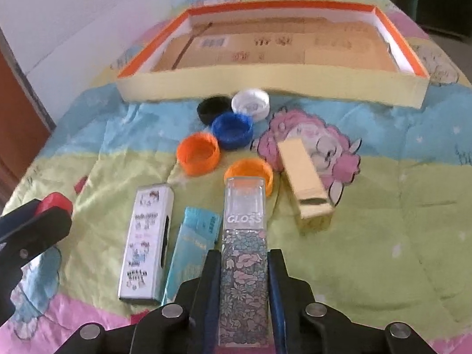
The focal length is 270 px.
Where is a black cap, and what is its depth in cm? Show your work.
Position in the image: (213, 106)
Edges: (199, 117), (230, 97)
Size in pixels = √((230 − 199)² + (117 − 97)²) = 37 px
Actual size ≈ 3.1 cm
Distance from the camera = focal length × actual size / size in pixels = 270 × 3.1 / 37 = 22.6 cm
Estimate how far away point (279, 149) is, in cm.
17.4
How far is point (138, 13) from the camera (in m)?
0.42
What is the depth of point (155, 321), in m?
0.07
